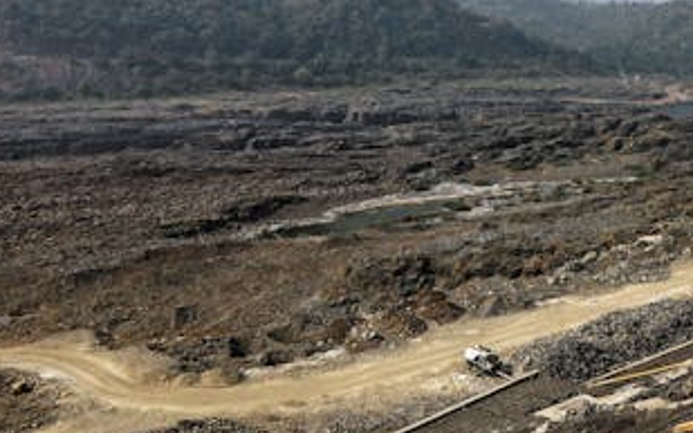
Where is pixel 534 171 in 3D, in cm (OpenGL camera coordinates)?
(1255, 297, -6152)

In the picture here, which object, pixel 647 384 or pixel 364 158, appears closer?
pixel 647 384

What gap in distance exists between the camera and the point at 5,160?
238 ft

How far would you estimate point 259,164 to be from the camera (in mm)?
66721

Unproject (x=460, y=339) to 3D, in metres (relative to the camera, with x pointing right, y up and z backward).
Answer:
(3.36, -3.59, -27.31)

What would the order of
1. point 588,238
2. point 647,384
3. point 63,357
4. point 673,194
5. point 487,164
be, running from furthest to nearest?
1. point 487,164
2. point 673,194
3. point 588,238
4. point 63,357
5. point 647,384

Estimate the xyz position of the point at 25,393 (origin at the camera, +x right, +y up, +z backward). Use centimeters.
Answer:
(-783, -445, -2613)

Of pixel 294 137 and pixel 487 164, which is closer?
pixel 487 164

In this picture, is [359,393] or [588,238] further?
[588,238]

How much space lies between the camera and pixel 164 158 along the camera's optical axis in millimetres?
70779

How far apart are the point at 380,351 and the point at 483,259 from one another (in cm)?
972

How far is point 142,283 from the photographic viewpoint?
3640cm

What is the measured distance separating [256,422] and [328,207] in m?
30.1

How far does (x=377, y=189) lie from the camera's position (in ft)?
185

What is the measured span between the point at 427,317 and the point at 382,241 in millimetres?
12550

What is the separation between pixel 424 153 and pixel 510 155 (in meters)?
6.87

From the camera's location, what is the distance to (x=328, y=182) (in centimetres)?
5887

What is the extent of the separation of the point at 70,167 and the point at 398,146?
23.8 meters

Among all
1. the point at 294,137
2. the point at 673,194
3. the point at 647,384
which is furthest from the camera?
the point at 294,137

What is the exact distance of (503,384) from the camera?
23007 millimetres

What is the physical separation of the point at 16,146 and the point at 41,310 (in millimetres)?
47550

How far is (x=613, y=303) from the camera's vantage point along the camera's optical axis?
29.4m

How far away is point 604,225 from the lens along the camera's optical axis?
41077mm
